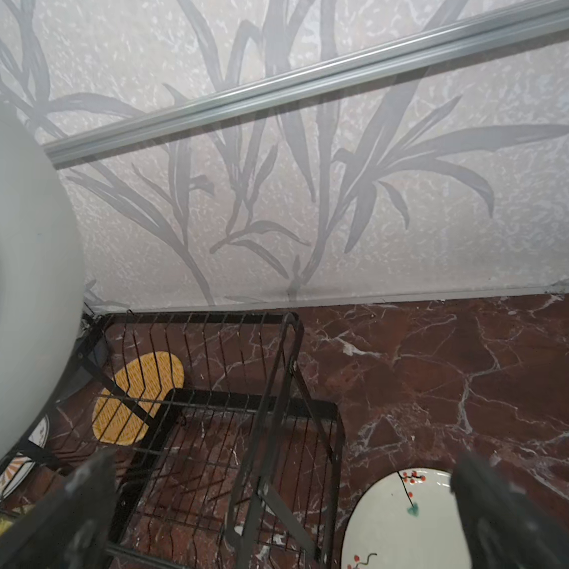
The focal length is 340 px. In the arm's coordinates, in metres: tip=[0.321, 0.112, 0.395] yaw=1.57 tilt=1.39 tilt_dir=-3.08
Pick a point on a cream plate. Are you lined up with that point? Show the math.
Cream plate: pixel (404, 531)
Spot straight below the gripper: below the picture
Error right in the picture ≈ 0.029 m
Error up in the picture ≈ 0.097 m
Picture right, in the arm's axes = (cos(yaw), sin(yaw)) = (cos(1.57), sin(1.57)) = (0.001, 1.000)
Picture up, in the arm's axes = (-sin(yaw), cos(yaw)) = (-1.000, 0.001)
Move = error right * picture right + error up * picture up = 0.029 * (0.001, 1.000) + 0.097 * (-1.000, 0.001) = (-0.097, 0.029) m
New position = tip + move = (0.321, 0.112) + (-0.097, 0.029) = (0.224, 0.141) m
Distance to move = sqrt((-0.097)^2 + 0.029^2) = 0.101 m
Lined up (within 0.02 m)? 0.101 >= 0.02, so no
